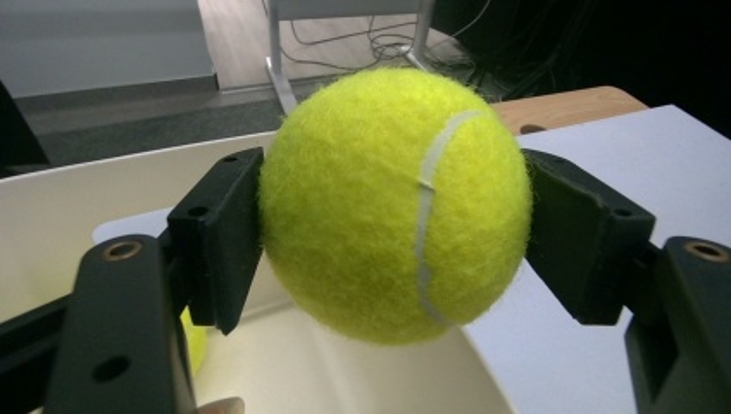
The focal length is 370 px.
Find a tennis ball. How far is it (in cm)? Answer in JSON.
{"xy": [393, 192], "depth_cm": 7.8}
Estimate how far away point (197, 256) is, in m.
0.08
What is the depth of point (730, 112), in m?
1.06
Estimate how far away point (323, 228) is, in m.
0.08
